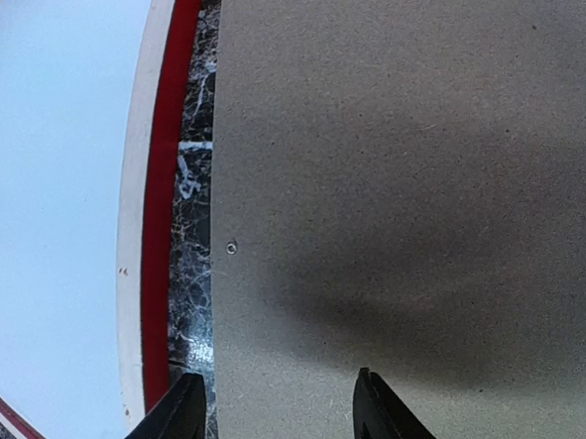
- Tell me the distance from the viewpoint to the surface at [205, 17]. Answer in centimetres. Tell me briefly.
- The range from the camera to the surface at [205, 17] is 14.0 centimetres.
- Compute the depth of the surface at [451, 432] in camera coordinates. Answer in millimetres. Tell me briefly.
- The distance from the camera to the surface at [451, 432] is 111 millimetres.
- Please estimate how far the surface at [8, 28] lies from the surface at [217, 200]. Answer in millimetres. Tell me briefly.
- As the crow flies, the surface at [8, 28] to the surface at [217, 200] is 304 millimetres.
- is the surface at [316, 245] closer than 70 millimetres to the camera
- nope
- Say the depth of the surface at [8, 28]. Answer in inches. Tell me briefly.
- From the viewpoint of this photo, the surface at [8, 28] is 8.1 inches away.
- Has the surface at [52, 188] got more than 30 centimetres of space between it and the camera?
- nope
